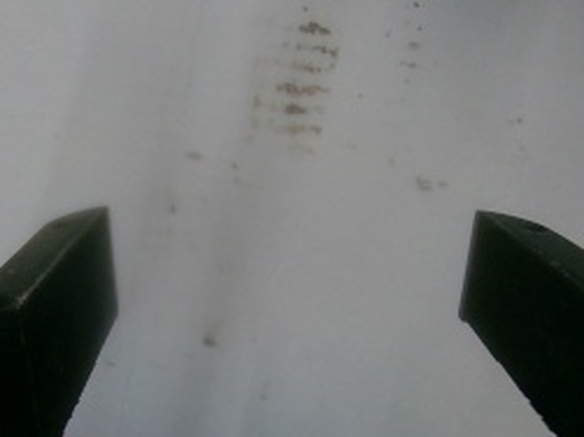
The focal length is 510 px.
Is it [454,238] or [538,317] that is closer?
[538,317]

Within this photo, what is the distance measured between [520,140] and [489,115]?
0.069 feet

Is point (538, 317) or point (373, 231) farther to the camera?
point (373, 231)

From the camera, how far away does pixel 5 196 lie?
0.893ft

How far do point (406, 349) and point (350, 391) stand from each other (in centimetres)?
3.8

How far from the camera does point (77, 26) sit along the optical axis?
0.899 feet

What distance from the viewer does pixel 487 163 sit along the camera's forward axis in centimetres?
28.1

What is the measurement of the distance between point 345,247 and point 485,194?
0.260 feet

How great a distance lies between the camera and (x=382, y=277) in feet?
0.92

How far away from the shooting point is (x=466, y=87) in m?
0.28

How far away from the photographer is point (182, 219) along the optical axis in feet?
0.90

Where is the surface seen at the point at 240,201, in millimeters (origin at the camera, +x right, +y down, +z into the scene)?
(-29, -10, 277)

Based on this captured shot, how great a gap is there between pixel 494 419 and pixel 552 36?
0.21 m

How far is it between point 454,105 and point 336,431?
188mm

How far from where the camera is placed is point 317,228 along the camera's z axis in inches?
10.95

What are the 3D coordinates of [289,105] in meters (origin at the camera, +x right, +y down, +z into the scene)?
(-0.002, -0.062, 0.278)

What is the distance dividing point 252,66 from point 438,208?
0.13 m

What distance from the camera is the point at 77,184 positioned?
27.4cm

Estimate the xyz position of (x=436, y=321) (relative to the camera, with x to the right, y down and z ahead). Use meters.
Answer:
(0.077, 0.056, 0.280)

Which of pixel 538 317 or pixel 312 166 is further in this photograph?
pixel 312 166

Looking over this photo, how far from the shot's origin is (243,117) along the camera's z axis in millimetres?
277
